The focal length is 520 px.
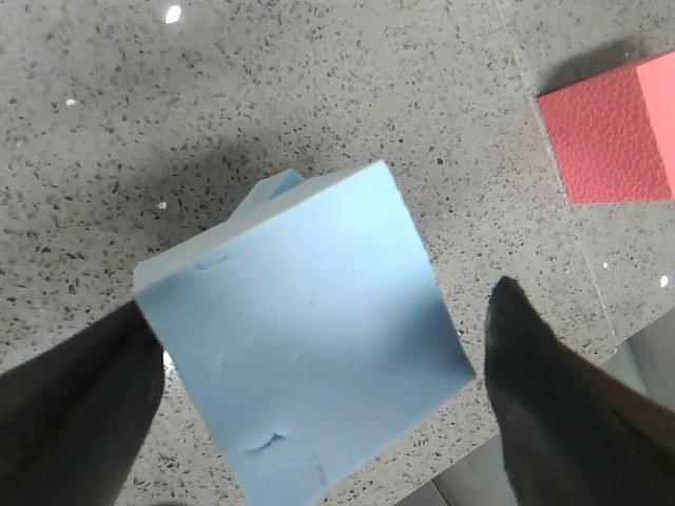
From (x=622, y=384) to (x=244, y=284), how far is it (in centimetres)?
6.9

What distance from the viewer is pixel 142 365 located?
94 mm

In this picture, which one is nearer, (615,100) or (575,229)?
(615,100)

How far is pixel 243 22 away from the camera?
22.3cm

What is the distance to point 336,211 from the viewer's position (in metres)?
0.113

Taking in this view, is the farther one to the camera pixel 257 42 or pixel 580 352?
pixel 580 352

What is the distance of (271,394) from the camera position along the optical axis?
4.28 inches

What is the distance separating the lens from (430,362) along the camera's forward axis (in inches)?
4.77

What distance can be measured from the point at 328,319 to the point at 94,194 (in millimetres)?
136

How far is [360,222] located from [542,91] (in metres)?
0.201

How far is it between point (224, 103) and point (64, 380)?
0.539 ft

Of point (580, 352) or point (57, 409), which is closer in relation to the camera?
point (57, 409)

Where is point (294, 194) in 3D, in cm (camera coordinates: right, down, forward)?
(-1.1, -0.9, 13.0)

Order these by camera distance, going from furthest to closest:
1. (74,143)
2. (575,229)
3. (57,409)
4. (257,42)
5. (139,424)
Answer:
(575,229) → (257,42) → (74,143) → (139,424) → (57,409)

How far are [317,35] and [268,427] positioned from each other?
0.180 m

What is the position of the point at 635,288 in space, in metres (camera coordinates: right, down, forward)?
(0.169, 0.033, 0.297)

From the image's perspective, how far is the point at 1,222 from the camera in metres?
0.195

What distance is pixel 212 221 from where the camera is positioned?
0.219m

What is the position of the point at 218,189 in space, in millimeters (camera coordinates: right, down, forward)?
(-51, -17, 220)

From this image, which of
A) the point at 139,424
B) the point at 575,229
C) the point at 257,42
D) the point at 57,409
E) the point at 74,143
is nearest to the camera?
the point at 57,409

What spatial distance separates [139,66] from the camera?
0.210 meters

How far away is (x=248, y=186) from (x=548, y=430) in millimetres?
166

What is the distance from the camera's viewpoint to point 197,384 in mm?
103
